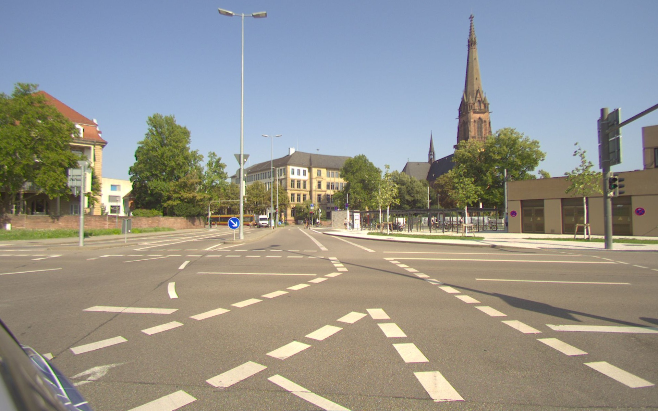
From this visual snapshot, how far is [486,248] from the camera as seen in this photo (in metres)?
15.8

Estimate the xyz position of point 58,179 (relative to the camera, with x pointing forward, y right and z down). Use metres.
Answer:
(43.98, -34.14, -3.03)

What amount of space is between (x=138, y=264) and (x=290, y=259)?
447 centimetres

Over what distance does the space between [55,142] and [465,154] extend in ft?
251

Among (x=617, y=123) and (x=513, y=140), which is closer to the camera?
(x=617, y=123)

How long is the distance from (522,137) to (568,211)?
163ft

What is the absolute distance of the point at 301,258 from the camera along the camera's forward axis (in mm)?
11315

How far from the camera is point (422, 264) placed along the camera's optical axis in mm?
9632

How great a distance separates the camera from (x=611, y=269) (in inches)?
346

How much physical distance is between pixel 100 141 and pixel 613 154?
2790 inches

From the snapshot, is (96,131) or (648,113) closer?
(648,113)

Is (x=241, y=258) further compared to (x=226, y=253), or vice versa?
(x=226, y=253)

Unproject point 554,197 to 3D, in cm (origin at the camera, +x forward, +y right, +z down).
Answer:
(2785, 1880, -57)

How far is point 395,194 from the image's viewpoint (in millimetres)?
29496

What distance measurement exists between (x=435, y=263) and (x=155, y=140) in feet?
227

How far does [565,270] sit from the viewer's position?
8.46 m

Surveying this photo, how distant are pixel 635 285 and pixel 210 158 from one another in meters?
71.2

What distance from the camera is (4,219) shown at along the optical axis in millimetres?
43708

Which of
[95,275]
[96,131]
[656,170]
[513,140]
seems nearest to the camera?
[95,275]

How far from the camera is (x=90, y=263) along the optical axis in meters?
10.2

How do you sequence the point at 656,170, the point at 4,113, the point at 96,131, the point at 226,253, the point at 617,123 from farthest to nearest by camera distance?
the point at 96,131
the point at 4,113
the point at 656,170
the point at 617,123
the point at 226,253

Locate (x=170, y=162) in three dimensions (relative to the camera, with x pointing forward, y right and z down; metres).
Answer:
(69.10, -31.06, -8.22)

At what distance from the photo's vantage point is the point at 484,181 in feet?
237
